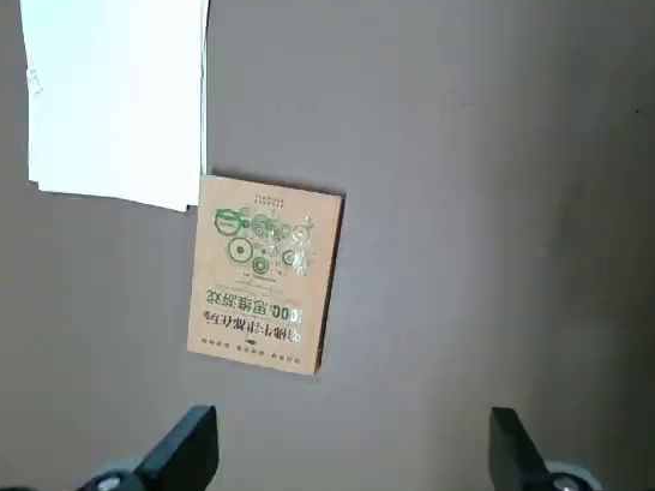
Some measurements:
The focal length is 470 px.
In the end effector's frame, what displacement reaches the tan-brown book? Left 13.9 centimetres, up 2.9 centimetres, forward 41.6 centimetres
